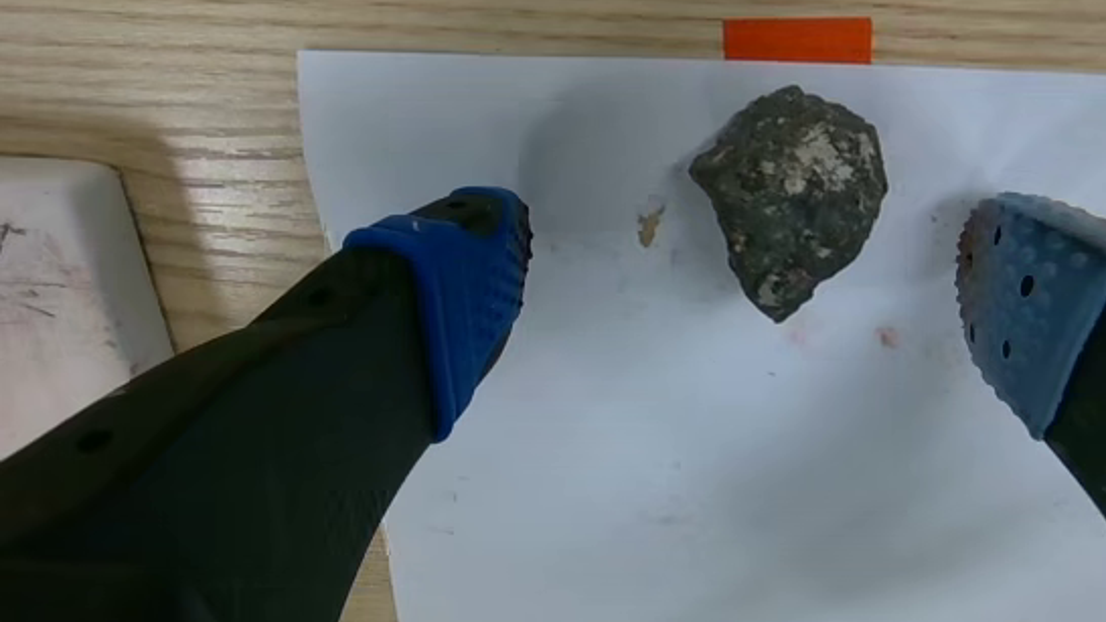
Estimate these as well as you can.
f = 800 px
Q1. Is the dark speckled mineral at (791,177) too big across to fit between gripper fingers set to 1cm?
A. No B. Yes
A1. B

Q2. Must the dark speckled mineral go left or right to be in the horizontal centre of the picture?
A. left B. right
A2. A

